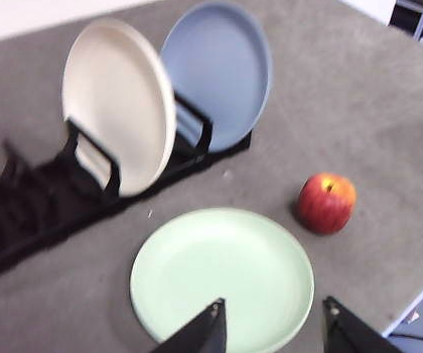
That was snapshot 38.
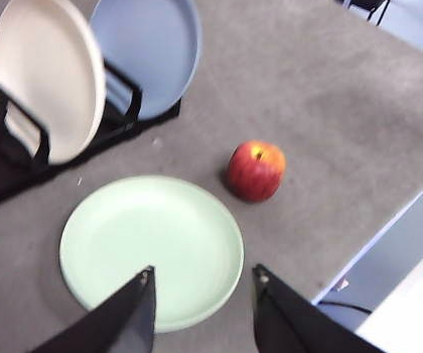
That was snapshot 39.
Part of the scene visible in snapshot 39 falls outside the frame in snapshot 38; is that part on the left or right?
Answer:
right
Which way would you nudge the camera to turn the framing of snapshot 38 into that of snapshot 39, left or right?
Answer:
right
